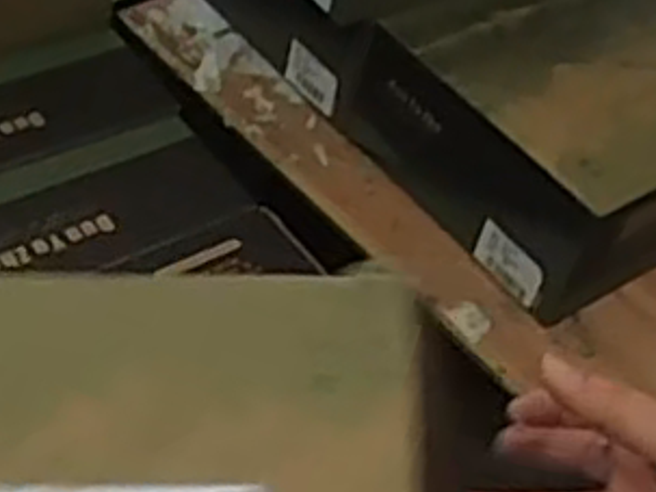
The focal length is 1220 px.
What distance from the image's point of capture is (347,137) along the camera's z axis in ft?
3.539

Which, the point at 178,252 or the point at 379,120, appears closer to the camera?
the point at 178,252

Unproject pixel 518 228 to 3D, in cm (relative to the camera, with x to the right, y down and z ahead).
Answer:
(14.6, -1.4, 95.3)

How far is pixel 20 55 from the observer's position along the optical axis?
3.327ft

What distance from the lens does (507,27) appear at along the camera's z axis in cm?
101.6

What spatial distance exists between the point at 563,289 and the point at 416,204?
0.147 metres

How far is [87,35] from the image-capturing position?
1.058 meters

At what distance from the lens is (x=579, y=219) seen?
2.964 ft

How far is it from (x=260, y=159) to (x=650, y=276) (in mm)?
337

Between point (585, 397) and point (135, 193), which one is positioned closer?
point (585, 397)

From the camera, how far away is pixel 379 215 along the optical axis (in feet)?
3.367

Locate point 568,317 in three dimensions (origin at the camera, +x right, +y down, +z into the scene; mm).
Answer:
(189, 56, 985)

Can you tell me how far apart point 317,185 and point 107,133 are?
0.611ft

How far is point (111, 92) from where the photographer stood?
3.361 ft

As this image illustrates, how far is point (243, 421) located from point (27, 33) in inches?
25.45

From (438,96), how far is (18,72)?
354 millimetres

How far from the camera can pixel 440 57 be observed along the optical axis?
962 millimetres

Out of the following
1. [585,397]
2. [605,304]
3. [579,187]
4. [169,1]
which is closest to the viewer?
[585,397]

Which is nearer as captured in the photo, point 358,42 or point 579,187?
point 579,187

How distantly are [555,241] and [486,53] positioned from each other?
0.167m

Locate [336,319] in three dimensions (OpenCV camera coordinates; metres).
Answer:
(0.003, 0.027, 0.455)

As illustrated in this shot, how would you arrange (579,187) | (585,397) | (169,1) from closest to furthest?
(585,397)
(579,187)
(169,1)

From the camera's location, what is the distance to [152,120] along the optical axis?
1.013 metres
